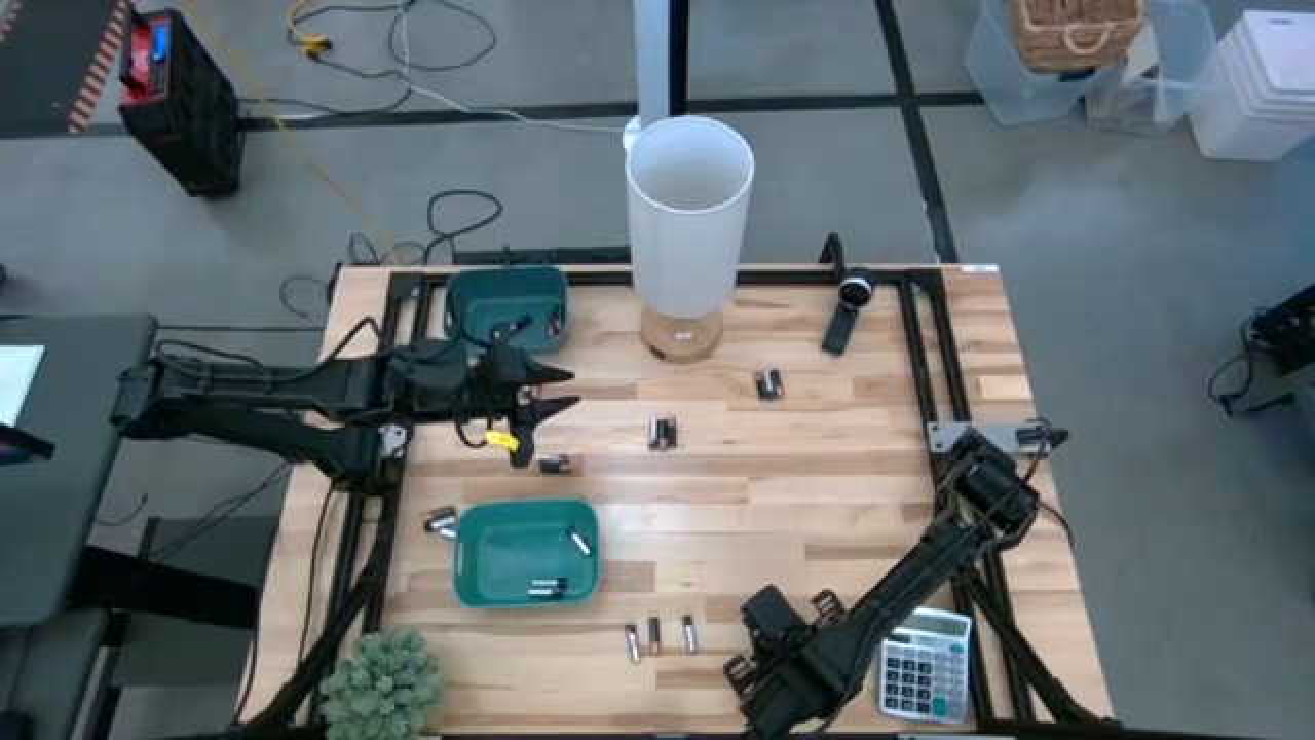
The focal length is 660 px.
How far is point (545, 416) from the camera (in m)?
0.822
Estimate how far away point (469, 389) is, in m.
0.760
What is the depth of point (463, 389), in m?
0.758
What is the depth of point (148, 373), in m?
0.733
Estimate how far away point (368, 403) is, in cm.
71.2
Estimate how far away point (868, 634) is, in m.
0.676
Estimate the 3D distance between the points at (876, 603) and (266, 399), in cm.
68.1
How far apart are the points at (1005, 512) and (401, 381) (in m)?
0.640
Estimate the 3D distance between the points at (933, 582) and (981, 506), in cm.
9.4
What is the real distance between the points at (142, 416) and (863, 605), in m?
0.788
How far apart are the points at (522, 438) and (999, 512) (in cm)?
51.3
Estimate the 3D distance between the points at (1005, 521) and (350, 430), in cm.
81.3
